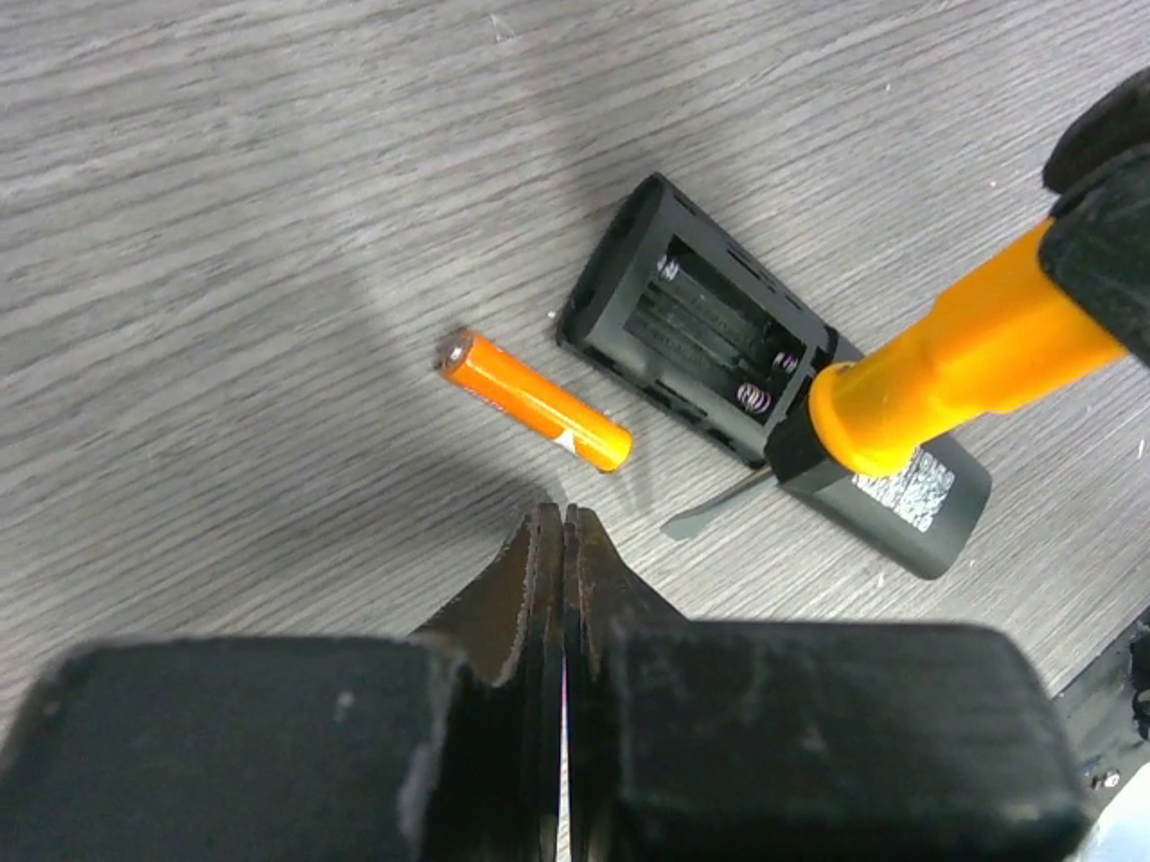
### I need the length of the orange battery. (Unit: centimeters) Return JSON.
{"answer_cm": 4.4}

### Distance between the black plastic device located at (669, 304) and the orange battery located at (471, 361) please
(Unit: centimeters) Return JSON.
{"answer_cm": 4.5}

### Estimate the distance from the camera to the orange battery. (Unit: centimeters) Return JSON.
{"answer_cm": 12.7}

